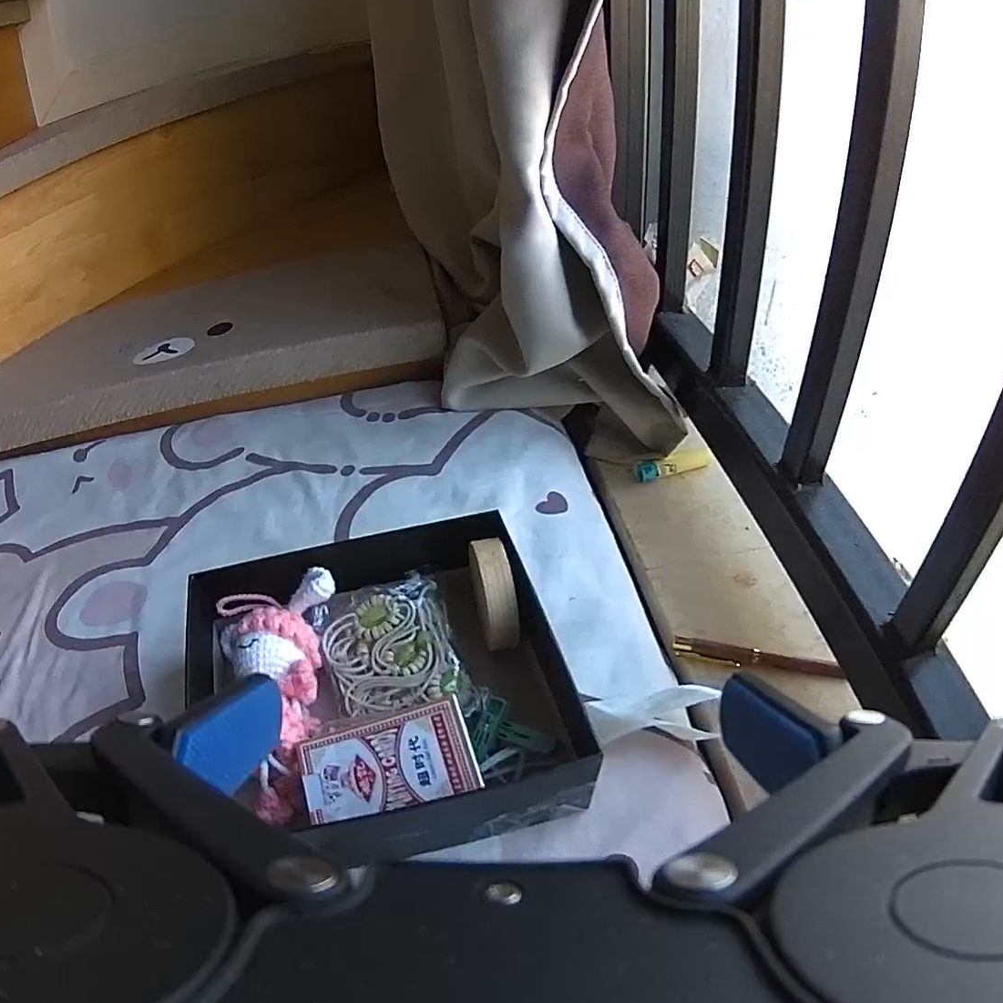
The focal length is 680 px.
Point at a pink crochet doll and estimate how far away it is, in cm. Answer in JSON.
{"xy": [274, 650], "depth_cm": 35.8}
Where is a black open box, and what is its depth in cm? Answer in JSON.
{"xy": [201, 609], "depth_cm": 37.4}
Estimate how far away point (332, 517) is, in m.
0.507
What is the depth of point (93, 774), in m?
0.074
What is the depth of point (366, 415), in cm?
60.9
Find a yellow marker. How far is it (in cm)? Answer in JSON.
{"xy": [675, 465], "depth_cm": 61.0}
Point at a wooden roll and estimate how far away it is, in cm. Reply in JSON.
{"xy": [495, 593], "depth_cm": 37.5}
